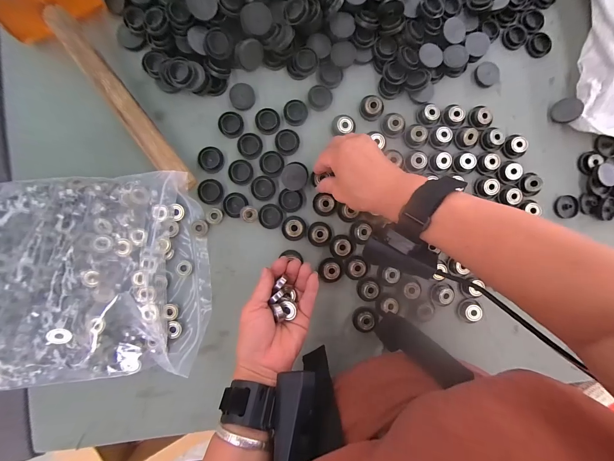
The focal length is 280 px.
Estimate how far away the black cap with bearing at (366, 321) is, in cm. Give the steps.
Endpoints: (351, 319), (378, 319)
True size ~ 3.5 cm
Size in the image = 378 - 351 = 27 px
Distance from the camera = focal length * true size / size in the image = 280 * 3.5 / 27 = 36.3 cm
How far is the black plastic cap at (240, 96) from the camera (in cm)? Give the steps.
Endpoints: (242, 82), (242, 111)
True size ~ 3.6 cm
Size in the image = 111 - 82 = 29 px
Distance from the camera = focal length * true size / size in the image = 280 * 3.6 / 29 = 34.8 cm
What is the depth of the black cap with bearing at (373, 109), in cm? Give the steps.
Endpoints: (371, 94), (371, 121)
True size ~ 3.5 cm
Size in the image = 121 - 94 = 27 px
Distance from the camera = focal length * true size / size in the image = 280 * 3.5 / 27 = 36.3 cm
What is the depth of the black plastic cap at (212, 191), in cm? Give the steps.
Endpoints: (197, 191), (224, 191)
True size ~ 3.4 cm
Size in the image = 224 - 197 = 27 px
Distance from the camera = focal length * true size / size in the image = 280 * 3.4 / 27 = 35.3 cm
